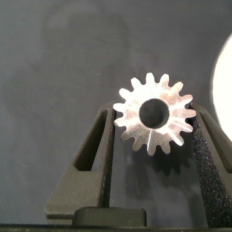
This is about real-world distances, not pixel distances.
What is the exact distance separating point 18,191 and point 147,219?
0.097 metres

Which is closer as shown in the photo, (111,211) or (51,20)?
(111,211)

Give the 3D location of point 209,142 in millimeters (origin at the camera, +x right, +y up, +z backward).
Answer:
(40, -12, -87)

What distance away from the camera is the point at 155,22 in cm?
15.4

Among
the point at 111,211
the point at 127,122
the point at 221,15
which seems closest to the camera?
the point at 111,211

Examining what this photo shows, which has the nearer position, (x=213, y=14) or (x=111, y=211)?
(x=111, y=211)

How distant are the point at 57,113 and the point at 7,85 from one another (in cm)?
4.4

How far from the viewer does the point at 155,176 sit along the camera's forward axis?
14.9 cm

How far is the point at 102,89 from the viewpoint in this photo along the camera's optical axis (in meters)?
0.156

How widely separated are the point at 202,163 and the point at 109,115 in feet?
0.160

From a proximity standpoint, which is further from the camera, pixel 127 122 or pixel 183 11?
pixel 183 11

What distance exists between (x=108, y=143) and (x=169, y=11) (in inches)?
4.70

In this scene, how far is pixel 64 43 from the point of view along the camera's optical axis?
161mm

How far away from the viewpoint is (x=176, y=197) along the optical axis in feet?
0.481

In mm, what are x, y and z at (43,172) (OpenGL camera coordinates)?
(-53, -41, -158)

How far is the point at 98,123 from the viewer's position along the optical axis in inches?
3.89

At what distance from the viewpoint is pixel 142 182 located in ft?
0.492

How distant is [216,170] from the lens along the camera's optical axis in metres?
0.076

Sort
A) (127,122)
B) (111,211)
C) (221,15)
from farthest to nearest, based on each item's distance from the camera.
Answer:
(221,15) > (127,122) > (111,211)

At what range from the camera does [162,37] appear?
0.502ft

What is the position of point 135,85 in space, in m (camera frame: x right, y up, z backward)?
(0.010, 0.015, -0.108)

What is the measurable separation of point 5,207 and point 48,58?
114 millimetres
